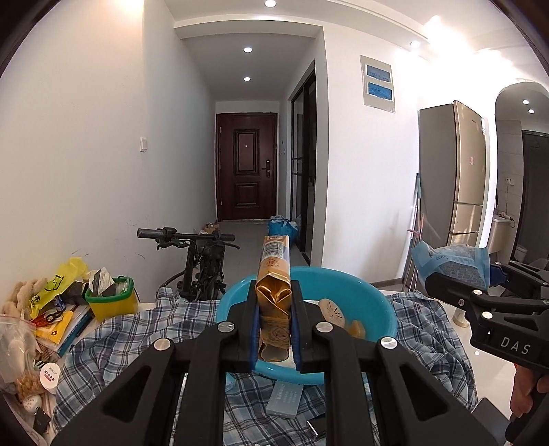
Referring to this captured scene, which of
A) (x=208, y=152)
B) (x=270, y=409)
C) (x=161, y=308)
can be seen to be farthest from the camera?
(x=208, y=152)

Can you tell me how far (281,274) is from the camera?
0.336 ft

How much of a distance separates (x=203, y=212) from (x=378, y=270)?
247.7 cm

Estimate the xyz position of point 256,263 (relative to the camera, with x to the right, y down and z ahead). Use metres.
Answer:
(-0.213, 0.374, 2.463)

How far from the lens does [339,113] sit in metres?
1.370

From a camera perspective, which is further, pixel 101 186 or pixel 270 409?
pixel 101 186

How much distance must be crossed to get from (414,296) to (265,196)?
3857 millimetres

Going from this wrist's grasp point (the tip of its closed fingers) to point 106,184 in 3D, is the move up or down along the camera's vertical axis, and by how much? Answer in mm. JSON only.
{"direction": "up", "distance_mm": 257}

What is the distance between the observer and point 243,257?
2.629 metres

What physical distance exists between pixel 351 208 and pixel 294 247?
1432 mm

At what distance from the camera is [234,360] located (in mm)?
61

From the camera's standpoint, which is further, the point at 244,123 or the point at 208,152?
the point at 244,123

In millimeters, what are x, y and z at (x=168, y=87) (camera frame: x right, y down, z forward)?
(-866, -1187, 1275)

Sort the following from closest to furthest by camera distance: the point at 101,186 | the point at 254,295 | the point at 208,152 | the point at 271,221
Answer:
the point at 254,295 → the point at 101,186 → the point at 271,221 → the point at 208,152

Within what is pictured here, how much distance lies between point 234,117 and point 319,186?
116.47 inches

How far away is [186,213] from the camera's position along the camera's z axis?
2135mm

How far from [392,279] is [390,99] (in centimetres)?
172.8

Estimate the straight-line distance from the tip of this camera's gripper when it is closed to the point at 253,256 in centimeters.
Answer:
255.4

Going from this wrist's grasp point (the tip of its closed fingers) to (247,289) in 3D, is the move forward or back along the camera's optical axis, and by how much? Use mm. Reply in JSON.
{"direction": "forward", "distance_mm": 337}

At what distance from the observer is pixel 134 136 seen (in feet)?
3.088

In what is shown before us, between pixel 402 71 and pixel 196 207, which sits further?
pixel 196 207

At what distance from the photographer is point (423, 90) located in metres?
1.315

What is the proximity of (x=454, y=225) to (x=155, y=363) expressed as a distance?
1852mm

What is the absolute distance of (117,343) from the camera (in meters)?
0.326

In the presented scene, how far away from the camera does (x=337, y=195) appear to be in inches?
61.72

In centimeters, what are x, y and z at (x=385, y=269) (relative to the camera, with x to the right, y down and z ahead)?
(109.5, 37.3, 184.4)

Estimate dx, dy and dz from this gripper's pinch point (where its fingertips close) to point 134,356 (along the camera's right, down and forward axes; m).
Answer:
(-0.288, 0.221, 0.176)
